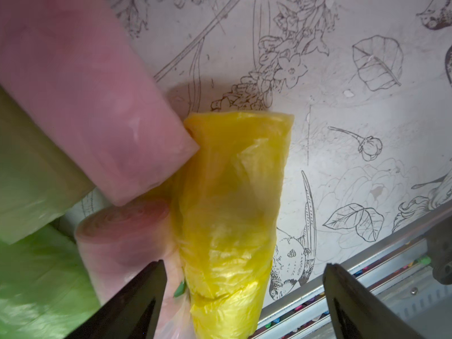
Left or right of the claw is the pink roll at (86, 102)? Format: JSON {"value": "left"}
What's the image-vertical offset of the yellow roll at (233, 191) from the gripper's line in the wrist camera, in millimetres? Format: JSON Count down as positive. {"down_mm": -34}
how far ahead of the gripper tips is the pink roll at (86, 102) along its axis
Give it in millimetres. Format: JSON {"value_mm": 15}
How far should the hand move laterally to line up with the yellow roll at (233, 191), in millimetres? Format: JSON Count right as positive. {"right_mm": -7}
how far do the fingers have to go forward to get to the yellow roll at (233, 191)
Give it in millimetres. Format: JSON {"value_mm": 19}
